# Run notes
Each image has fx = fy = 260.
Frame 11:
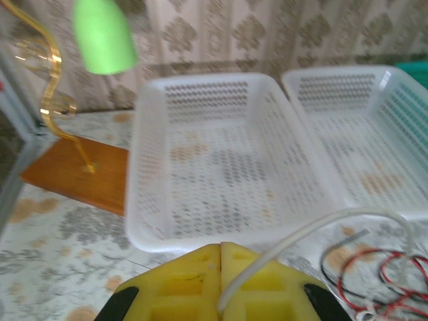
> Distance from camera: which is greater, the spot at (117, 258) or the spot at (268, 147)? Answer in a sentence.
The more distant is the spot at (268, 147).
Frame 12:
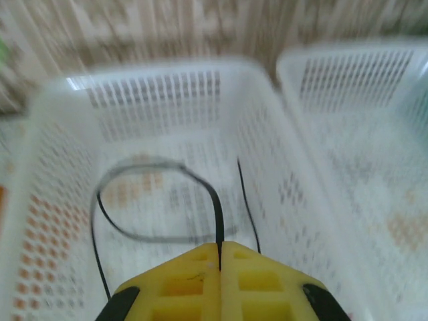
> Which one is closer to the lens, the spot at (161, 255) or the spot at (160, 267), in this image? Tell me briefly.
The spot at (160, 267), it seems.
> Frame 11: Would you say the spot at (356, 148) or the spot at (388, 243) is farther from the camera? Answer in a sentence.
The more distant is the spot at (356, 148).
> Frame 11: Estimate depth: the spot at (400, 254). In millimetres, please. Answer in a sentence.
It's 386 mm away.
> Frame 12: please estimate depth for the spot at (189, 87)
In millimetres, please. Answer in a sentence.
The camera is 333 mm from the spot at (189, 87).
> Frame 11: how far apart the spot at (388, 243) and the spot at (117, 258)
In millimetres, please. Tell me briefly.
Straight line: 409 mm.
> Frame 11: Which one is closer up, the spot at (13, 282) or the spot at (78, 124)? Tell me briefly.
Closer: the spot at (13, 282)
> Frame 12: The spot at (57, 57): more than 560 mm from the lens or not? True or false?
False
